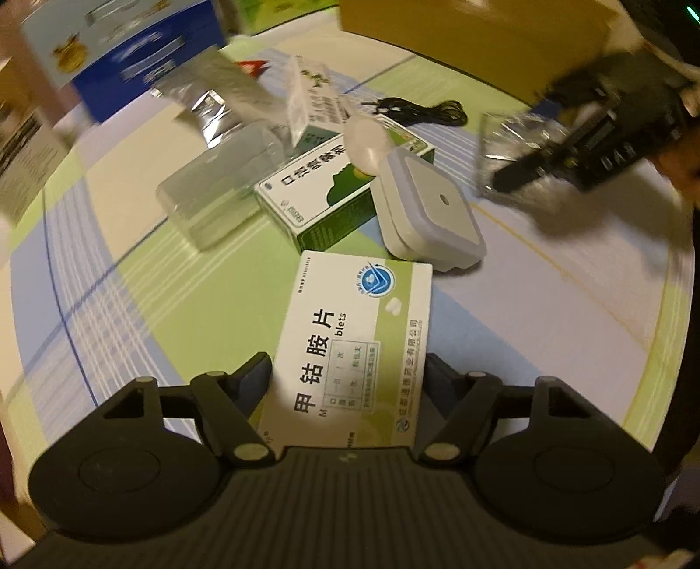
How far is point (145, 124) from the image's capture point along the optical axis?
0.302 metres

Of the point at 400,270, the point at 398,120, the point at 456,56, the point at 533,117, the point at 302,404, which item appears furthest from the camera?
the point at 456,56

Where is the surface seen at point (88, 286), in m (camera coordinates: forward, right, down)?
(0.210, -0.218, 0.005)

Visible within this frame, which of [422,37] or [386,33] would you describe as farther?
[386,33]

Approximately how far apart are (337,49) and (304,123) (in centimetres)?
22.1

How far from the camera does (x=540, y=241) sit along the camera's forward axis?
202 millimetres

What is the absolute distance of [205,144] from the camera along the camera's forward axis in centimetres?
27.1

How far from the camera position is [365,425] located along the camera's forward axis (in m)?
0.129

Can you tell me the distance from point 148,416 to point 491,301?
0.603 feet

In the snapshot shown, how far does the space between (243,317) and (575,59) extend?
355 mm

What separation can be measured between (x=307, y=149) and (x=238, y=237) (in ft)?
0.276

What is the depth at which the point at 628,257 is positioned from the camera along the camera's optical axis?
189 mm

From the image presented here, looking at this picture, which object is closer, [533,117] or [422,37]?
[533,117]

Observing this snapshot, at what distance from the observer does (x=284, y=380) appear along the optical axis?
139mm

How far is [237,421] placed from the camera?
0.236 ft

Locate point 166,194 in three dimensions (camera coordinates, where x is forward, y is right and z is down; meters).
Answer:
(0.170, -0.109, -0.051)

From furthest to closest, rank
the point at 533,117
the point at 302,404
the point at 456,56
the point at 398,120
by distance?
1. the point at 456,56
2. the point at 398,120
3. the point at 533,117
4. the point at 302,404

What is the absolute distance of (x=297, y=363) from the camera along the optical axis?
14.3 centimetres

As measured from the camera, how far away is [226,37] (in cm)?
39.9

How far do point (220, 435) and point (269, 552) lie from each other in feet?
0.116

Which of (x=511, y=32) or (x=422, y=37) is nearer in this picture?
(x=511, y=32)

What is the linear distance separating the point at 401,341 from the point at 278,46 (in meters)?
0.425

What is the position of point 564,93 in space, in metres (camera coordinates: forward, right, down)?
(0.178, 0.166, -0.142)
